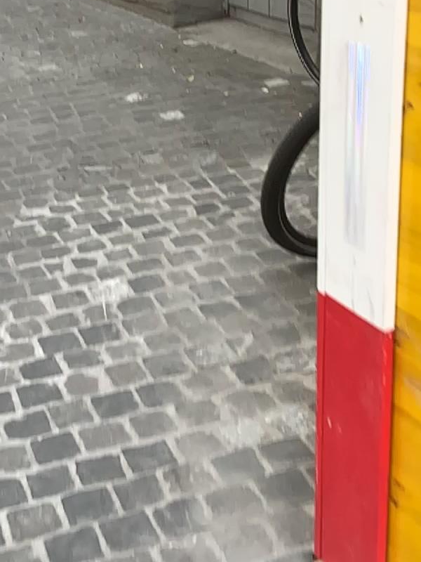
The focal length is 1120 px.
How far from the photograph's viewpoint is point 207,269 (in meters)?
3.30

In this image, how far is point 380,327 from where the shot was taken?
1656mm

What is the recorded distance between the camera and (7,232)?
3.59 meters

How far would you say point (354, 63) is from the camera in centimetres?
154

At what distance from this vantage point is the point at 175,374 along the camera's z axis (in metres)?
2.78

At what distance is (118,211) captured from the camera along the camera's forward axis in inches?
146

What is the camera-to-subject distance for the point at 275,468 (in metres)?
2.45

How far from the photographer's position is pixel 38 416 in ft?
8.65

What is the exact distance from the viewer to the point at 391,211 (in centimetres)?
158
